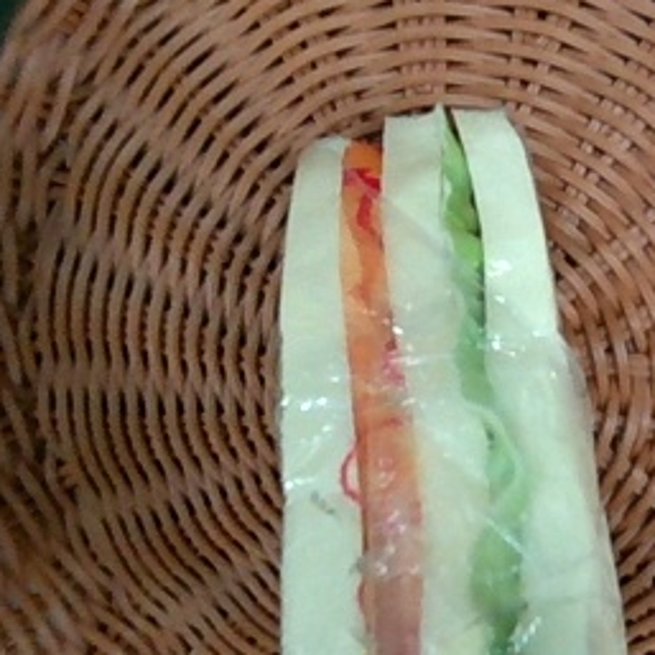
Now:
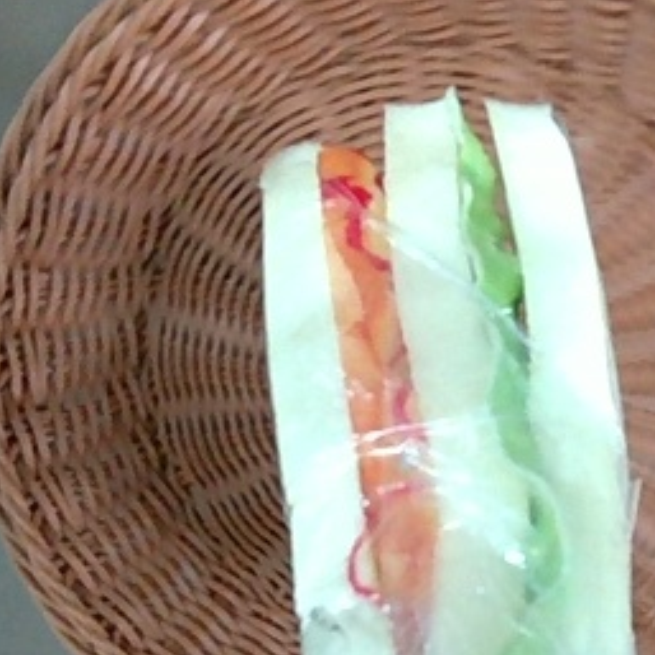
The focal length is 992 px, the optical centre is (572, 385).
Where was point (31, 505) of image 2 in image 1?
out of view
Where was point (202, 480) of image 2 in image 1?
[95, 484]
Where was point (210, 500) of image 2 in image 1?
[103, 515]
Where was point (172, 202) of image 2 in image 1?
[95, 67]
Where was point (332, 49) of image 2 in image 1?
out of view
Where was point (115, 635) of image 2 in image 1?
out of view
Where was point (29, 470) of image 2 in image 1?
out of view
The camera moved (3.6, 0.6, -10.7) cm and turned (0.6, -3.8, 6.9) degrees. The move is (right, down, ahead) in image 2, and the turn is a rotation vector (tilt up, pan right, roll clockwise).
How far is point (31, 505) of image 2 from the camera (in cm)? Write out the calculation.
Match in image 1: out of view, so can't triangulate
Estimated depth ≈ 32.3 cm
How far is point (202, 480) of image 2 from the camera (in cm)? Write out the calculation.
Match in image 1: (95, 484)
Lens distortion: small
Without the rotation = (95, 484) rotated by (-0.6, 3.8, -6.9) degrees = (188, 543)
Parallax in y = 543 − 480 = 63 px
Pixels from centre = 543 − 385 = 158 px
Depth = (focal length × move down − pixels from centre × move ahead) / parallax = (992 × 0.6 − 158 × (-10.7)) / 63 = (595.2 − (-1690.6)) / 63 = 2285.8 / 63 = 36.3 cm
